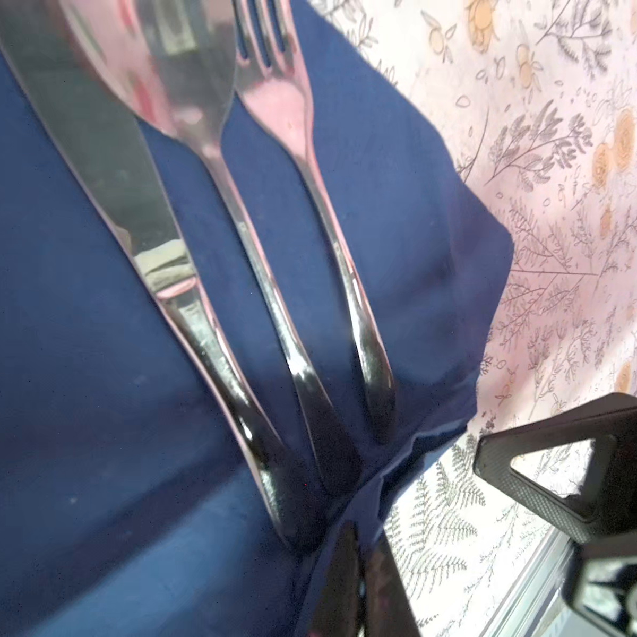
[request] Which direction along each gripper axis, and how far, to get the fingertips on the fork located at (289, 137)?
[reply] 2.0 centimetres to the left / 8.9 centimetres up / 5.2 centimetres forward
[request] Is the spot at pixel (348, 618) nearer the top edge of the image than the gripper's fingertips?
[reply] no
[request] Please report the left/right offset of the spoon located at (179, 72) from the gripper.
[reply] 4.1 centimetres to the left
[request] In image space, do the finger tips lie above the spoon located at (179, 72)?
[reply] no
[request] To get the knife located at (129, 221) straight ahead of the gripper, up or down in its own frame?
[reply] up
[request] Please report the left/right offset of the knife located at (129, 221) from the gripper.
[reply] 5.3 centimetres to the left
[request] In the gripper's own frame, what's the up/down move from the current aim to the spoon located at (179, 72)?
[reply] 10.1 centimetres up
